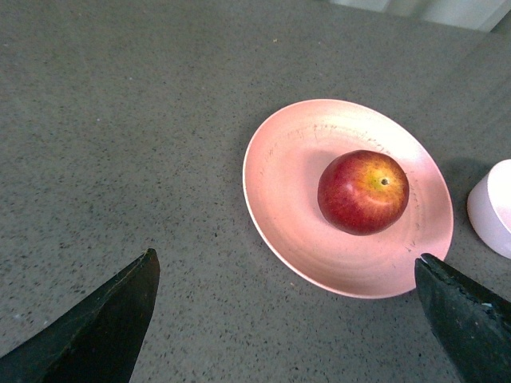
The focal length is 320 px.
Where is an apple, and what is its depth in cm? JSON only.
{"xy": [362, 187], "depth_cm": 27.0}
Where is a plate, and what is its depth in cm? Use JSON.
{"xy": [291, 148], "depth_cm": 35.6}
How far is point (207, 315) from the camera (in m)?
0.263
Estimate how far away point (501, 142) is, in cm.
43.8
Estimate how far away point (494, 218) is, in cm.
32.2
